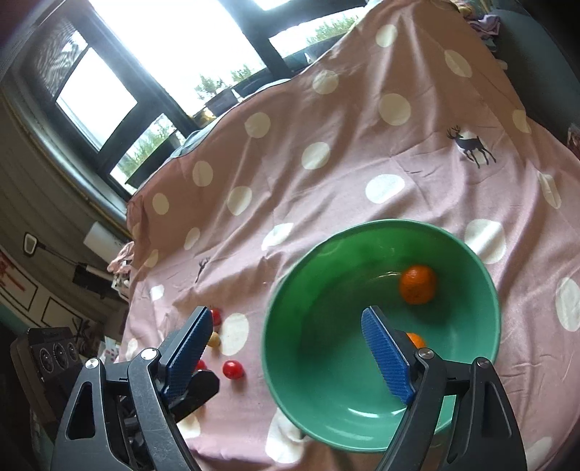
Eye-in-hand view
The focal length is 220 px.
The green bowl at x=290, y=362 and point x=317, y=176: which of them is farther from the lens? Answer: point x=317, y=176
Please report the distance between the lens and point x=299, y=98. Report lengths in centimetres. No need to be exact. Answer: 45
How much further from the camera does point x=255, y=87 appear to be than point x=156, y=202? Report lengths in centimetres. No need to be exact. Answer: 36
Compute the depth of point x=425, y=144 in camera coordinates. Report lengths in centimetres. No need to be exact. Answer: 32
